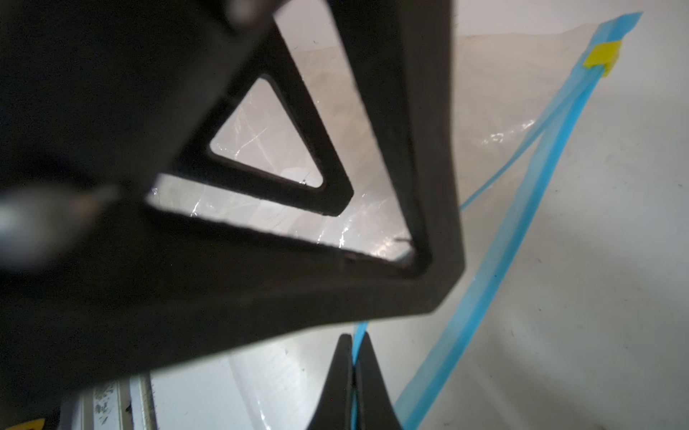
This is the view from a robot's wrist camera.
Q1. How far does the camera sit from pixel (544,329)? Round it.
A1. about 14 cm

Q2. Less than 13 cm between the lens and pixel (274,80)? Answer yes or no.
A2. yes

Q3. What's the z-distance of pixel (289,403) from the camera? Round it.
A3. about 16 cm

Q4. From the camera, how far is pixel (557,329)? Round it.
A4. about 14 cm

